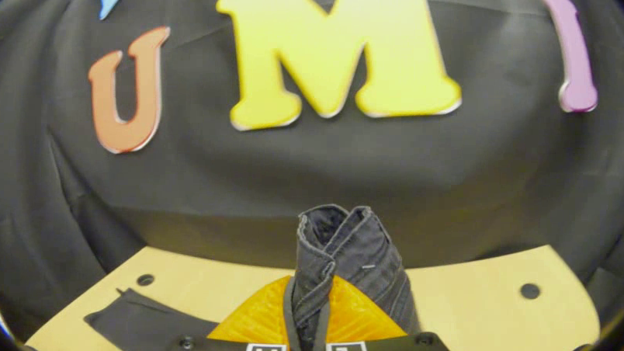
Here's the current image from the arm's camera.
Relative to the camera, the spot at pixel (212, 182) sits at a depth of 21.3 in.
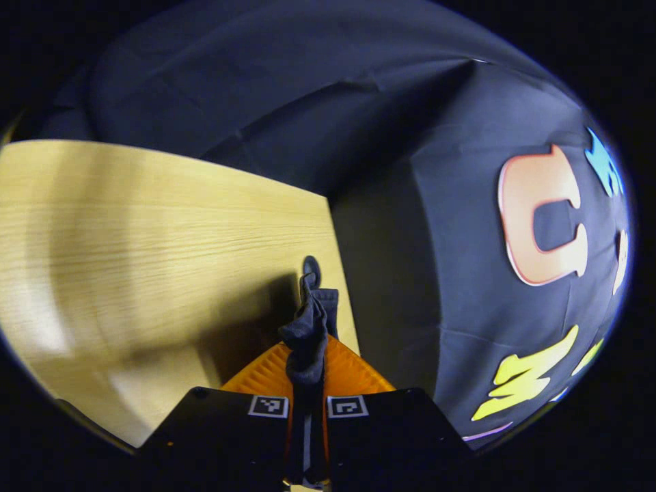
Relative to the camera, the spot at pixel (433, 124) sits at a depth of 12.6 in.
